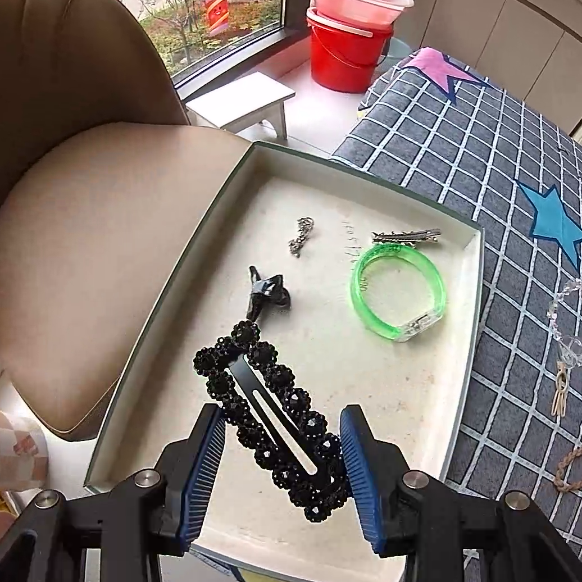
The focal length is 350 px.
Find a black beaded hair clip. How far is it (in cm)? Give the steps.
Position in the image: (321, 491)
Edges: (245, 446), (310, 400)
Span in the image = sqrt((310 - 245)**2 + (446 - 400)**2) = 80 px
Actual span ~ 2.8 cm
Depth = focal length * actual span / span in the image = 350 * 2.8 / 80 = 12.2 cm
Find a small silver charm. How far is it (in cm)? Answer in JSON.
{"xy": [305, 225], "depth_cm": 27.0}
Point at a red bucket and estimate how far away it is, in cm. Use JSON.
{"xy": [345, 53], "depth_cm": 97.3}
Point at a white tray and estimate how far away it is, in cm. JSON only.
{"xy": [408, 387], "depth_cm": 23.7}
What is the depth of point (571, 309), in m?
0.27
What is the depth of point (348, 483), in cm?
11.9
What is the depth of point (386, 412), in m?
0.23
